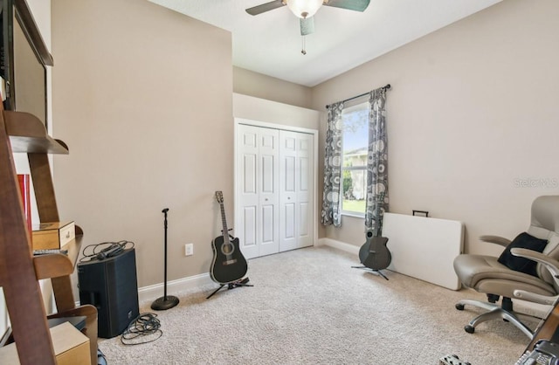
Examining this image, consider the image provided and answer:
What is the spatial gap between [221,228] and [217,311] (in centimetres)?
88

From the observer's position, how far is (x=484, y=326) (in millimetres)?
1943

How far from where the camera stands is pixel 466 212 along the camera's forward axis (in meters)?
2.59

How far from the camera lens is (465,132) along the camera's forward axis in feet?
8.46

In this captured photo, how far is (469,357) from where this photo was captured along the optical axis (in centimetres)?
160

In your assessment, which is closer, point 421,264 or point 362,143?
point 421,264

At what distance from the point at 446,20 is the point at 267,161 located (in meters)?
2.61

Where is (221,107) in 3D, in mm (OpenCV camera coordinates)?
(-650, -836, 2766)

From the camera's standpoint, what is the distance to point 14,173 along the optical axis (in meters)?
0.67

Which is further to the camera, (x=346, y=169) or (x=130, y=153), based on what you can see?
(x=346, y=169)

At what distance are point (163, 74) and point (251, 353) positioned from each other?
2.51 m

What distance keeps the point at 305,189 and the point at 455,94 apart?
90.2 inches

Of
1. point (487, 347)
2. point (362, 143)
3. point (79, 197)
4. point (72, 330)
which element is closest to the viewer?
point (72, 330)

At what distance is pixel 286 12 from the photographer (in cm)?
247

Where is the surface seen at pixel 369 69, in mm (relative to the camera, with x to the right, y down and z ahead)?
(1268, -1586, 3467)

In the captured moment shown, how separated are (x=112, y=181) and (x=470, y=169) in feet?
11.4

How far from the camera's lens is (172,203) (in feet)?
8.16

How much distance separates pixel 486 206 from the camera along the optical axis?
2447 mm

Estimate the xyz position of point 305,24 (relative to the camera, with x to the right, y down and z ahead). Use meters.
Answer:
(0.23, -1.40, 2.19)

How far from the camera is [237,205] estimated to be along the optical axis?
11.1 ft

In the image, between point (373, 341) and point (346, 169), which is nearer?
point (373, 341)

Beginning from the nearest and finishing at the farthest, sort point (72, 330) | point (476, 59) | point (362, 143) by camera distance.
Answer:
point (72, 330)
point (476, 59)
point (362, 143)

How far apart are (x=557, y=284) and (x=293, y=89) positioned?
3.85m
